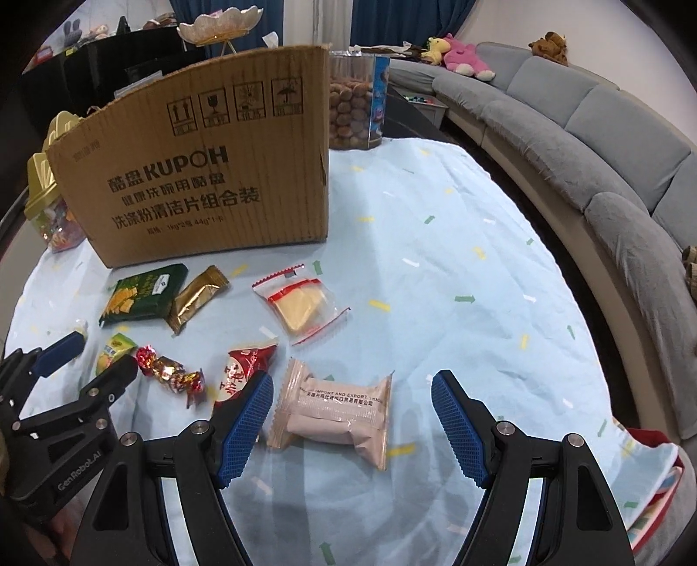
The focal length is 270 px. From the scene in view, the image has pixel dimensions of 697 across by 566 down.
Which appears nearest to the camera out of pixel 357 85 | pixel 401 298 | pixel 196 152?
pixel 196 152

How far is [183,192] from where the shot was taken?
0.148 meters

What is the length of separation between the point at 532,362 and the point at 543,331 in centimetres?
3.3

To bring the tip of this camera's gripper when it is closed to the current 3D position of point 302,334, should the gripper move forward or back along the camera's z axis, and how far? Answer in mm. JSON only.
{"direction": "forward", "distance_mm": 36}

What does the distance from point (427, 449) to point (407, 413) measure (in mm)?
24

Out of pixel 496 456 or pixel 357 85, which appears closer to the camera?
pixel 496 456

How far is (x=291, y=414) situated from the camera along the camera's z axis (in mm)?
121

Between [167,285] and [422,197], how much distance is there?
25.2cm

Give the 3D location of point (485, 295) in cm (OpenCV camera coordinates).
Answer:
(10.3, -0.3, 19.1)

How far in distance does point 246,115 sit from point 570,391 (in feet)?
0.930

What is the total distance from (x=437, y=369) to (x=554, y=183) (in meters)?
0.825

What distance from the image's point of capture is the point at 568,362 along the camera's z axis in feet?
0.513

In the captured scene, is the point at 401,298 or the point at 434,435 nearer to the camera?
the point at 434,435

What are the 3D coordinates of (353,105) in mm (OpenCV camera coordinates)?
(1, -245, 274)

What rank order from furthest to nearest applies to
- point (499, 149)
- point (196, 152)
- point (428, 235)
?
point (499, 149)
point (428, 235)
point (196, 152)

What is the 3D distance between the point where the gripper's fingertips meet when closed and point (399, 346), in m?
0.046

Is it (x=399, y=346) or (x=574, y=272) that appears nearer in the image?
(x=399, y=346)

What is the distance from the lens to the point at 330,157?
0.307 metres

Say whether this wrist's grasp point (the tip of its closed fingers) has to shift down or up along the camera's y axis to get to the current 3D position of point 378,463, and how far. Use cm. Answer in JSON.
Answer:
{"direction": "down", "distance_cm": 3.9}

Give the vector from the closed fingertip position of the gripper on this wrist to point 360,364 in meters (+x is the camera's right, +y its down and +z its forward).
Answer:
(0.004, 0.002, 0.028)

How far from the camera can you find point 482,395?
0.146 m

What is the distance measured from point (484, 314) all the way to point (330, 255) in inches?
4.95

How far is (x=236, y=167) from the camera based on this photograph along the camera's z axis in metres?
0.144

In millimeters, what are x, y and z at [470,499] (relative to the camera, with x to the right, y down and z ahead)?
(66, 112, 109)

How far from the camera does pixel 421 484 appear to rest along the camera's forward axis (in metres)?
0.116

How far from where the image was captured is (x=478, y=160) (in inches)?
46.29

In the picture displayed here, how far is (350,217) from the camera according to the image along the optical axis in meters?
0.236
